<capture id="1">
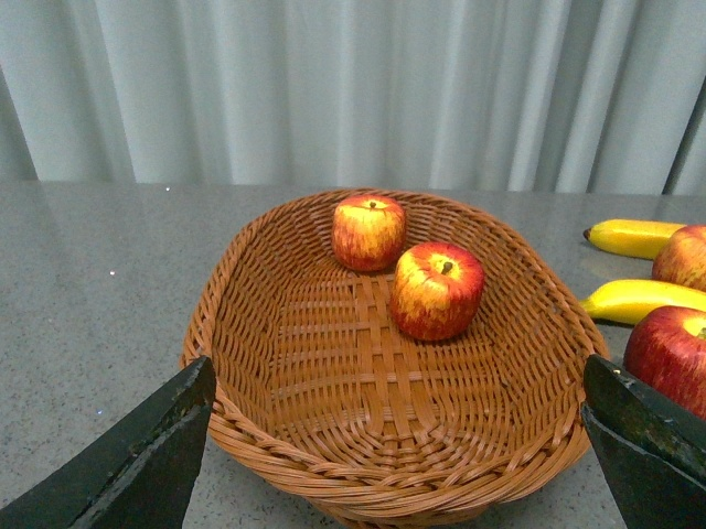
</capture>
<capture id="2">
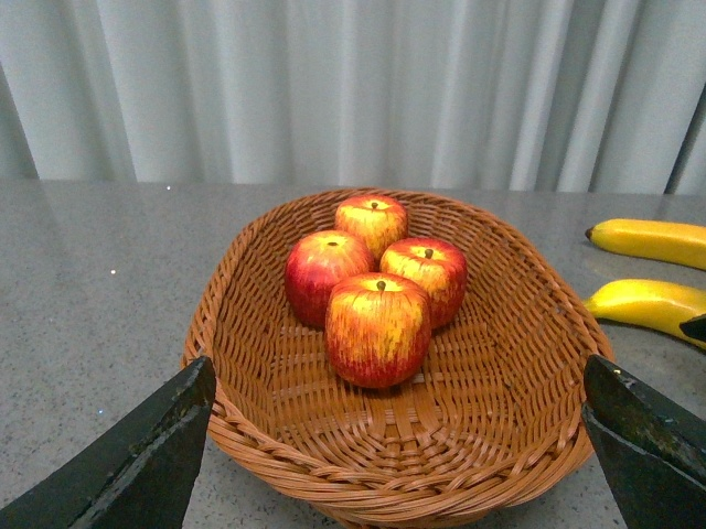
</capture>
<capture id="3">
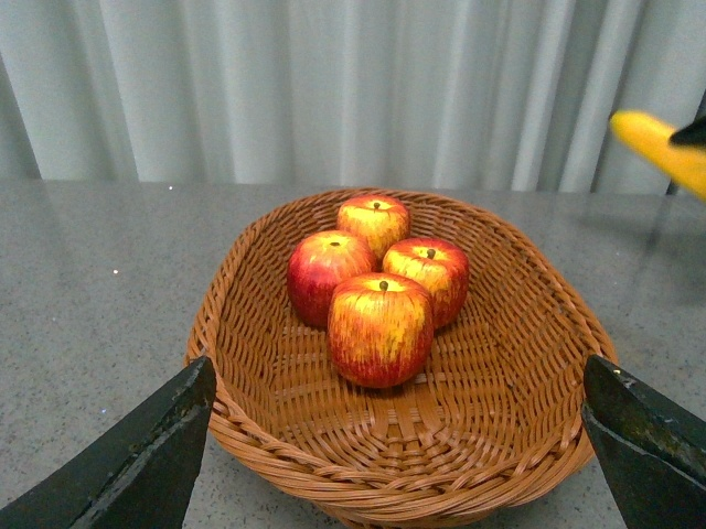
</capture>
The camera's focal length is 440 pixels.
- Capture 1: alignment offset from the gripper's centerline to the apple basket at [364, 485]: 0 cm left and 8 cm down
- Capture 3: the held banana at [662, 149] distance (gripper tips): 41 cm
